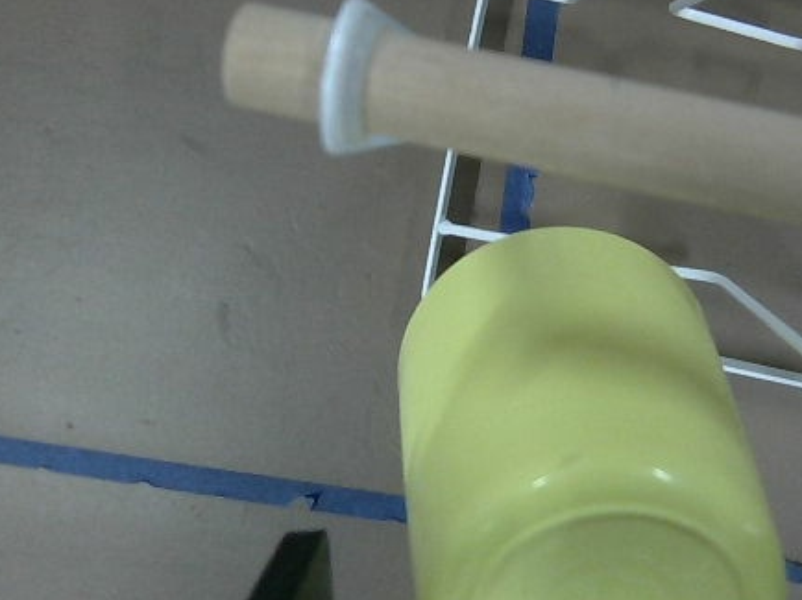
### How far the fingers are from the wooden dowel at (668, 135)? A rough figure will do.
4 inches

